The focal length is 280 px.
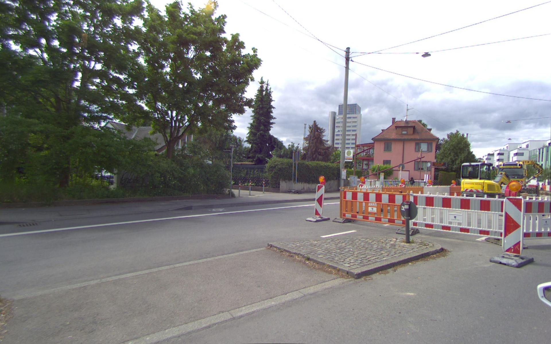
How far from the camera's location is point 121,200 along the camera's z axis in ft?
38.7

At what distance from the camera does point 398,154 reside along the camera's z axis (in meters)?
46.2

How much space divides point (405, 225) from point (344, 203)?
4033 mm

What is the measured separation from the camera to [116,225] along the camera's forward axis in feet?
24.8

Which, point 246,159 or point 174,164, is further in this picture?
point 246,159

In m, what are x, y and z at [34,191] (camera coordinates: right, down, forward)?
(-8.64, 0.61, 10.06)

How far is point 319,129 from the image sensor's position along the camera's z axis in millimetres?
26736

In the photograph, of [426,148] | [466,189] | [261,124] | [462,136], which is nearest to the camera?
[466,189]

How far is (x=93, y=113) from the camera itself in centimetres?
1145

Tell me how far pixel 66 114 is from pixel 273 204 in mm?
9357

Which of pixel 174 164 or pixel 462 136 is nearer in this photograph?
pixel 174 164

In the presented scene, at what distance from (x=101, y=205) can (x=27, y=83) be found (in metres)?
4.75

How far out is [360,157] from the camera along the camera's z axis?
2054 inches

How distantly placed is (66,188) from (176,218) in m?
5.55

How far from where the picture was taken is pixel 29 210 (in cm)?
895

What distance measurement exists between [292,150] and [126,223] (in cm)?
1384

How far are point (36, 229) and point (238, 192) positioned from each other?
11978 millimetres

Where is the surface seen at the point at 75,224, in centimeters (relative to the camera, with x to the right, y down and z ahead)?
(-538, 129, 751)

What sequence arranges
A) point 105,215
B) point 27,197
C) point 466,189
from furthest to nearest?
point 466,189 > point 27,197 > point 105,215

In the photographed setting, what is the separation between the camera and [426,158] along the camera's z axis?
4431 centimetres

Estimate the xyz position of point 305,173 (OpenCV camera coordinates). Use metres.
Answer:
(2.17, -0.05, 21.88)

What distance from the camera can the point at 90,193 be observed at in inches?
455

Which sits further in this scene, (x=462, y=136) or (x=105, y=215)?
(x=462, y=136)
